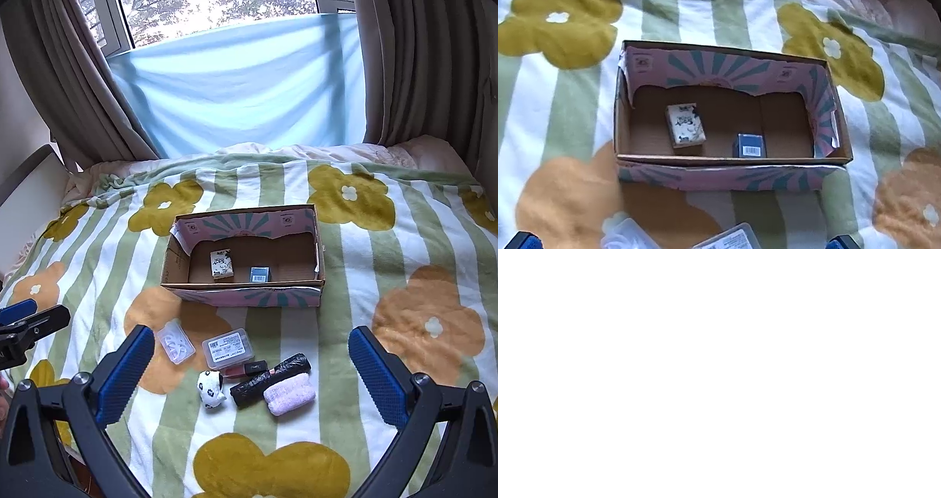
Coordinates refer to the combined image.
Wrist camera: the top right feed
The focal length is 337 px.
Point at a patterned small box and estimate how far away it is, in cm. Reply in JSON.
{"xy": [685, 134], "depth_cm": 48.3}
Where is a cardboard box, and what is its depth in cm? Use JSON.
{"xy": [728, 174], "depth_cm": 43.5}
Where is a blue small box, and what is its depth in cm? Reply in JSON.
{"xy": [750, 145], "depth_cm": 48.2}
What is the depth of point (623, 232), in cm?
41.3
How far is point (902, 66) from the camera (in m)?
0.65
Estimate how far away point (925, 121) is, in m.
0.56
